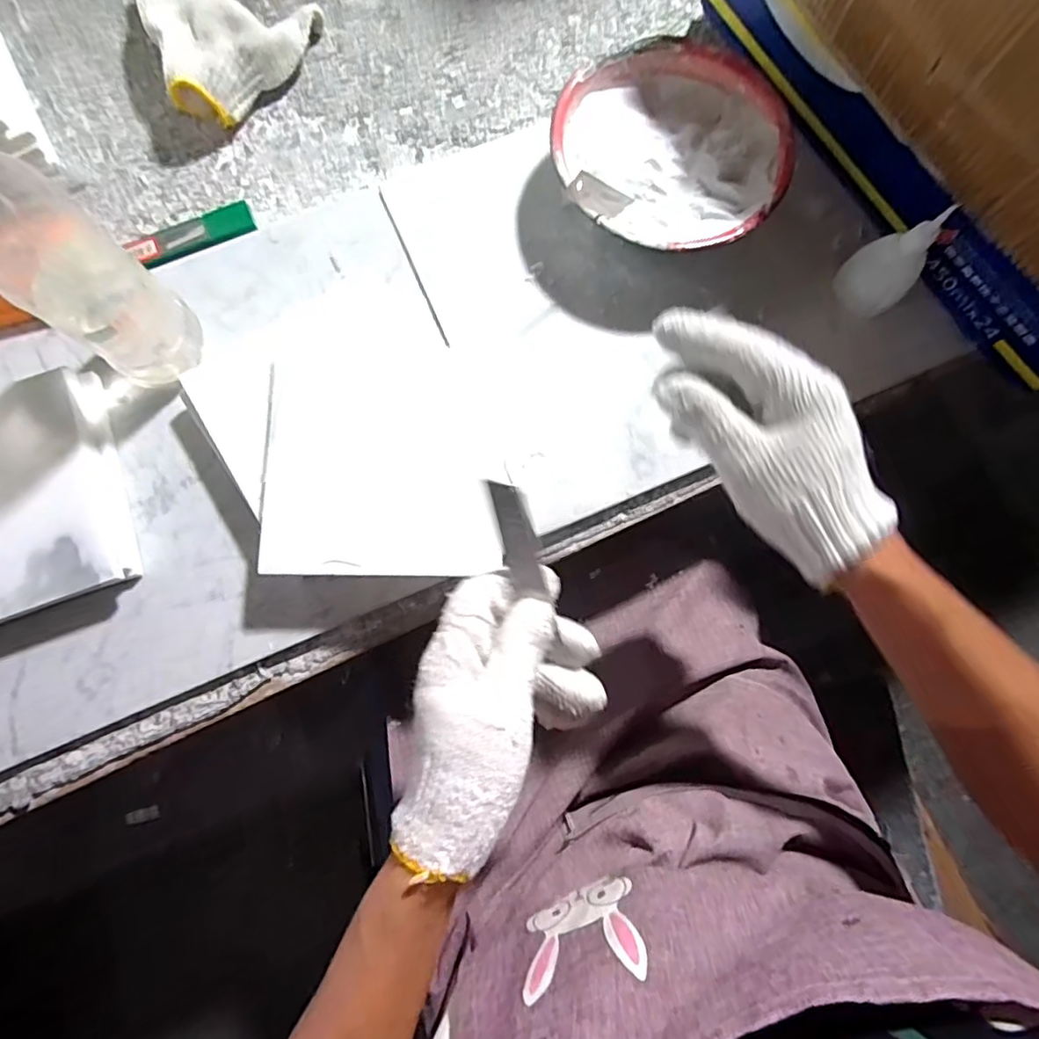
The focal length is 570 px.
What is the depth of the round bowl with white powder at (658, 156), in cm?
43.1
